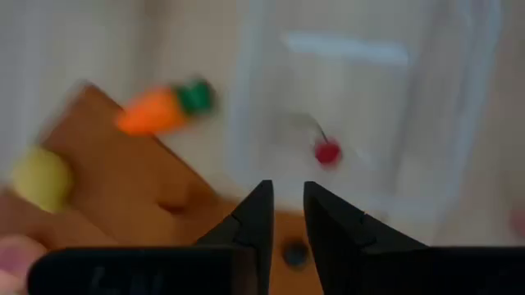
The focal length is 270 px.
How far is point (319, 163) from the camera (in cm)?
25.8
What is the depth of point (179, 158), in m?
0.267
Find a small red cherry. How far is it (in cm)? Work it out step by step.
Position in the image: (329, 152)
Opposite edges: (315, 155), (341, 152)
Span in the image = √((341 − 315)² + (155 − 152)²) = 26 px
Real span ≈ 2.4 cm
Depth = focal length × real span ÷ span in the image = 270 × 2.4 ÷ 26 = 24.9 cm
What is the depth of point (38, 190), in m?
0.236
